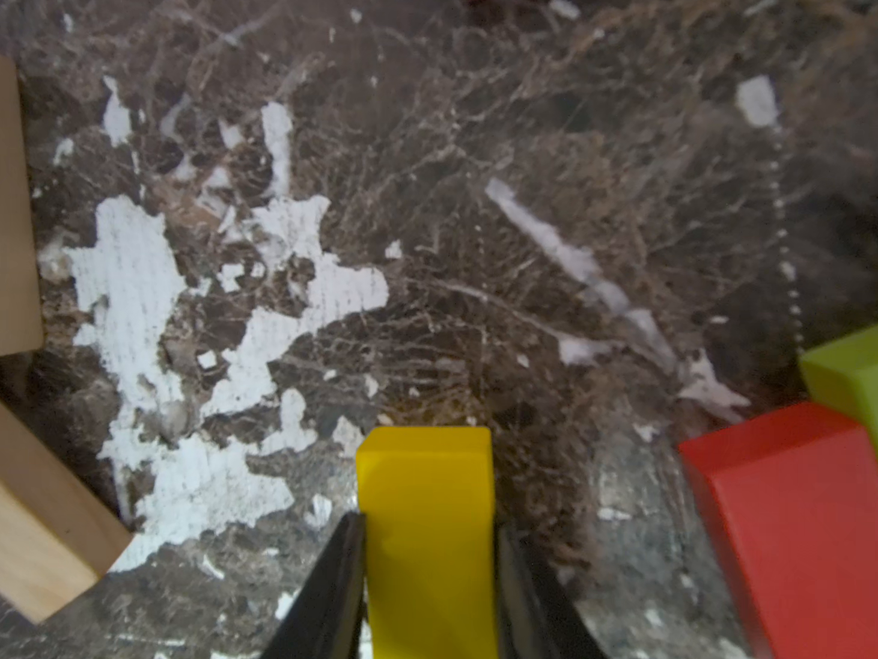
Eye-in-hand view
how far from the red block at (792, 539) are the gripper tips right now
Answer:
about 0.073 m
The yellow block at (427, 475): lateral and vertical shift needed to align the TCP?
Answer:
left 0.001 m, up 0.022 m
